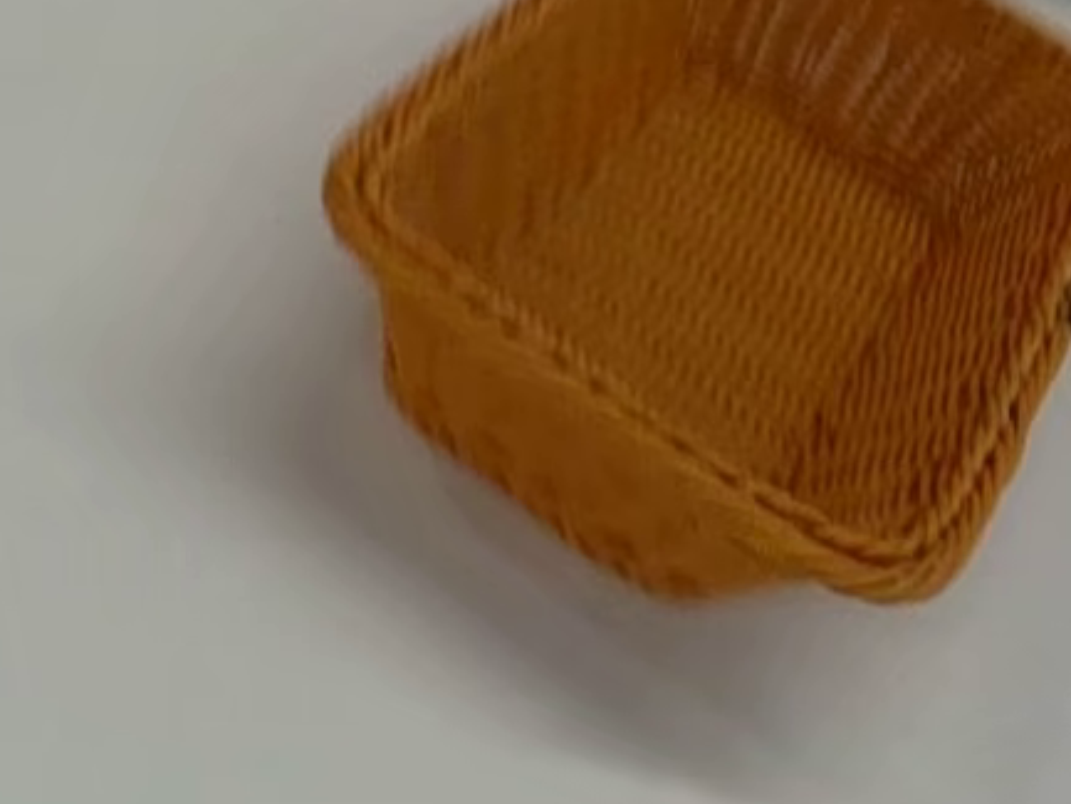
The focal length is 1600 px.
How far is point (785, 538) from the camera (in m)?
0.402
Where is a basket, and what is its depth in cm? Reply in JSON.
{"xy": [743, 221], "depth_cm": 59.8}
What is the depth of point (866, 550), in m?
0.407
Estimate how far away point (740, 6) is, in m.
0.619
